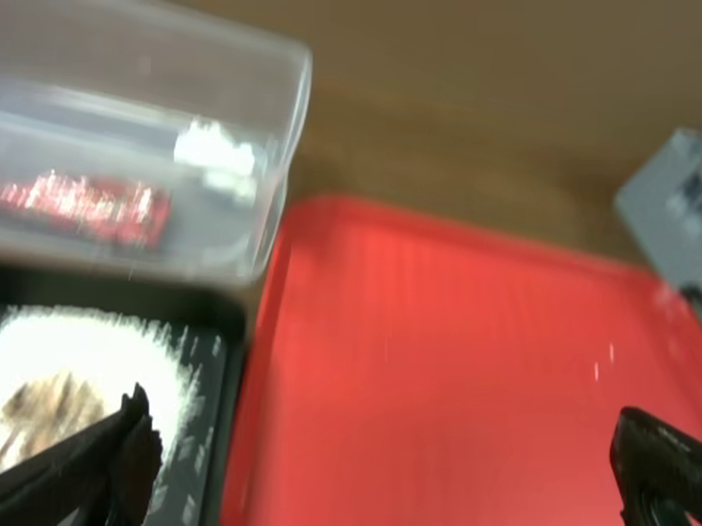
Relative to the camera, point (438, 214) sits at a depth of 46.6 cm.
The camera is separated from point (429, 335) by 36.1 cm.
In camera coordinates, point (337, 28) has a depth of 56.9 cm.
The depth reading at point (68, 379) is 26.3 cm.
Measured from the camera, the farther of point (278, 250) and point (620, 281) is point (620, 281).
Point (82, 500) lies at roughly 7.7 cm from the camera.
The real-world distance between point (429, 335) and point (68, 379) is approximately 23.3 cm.
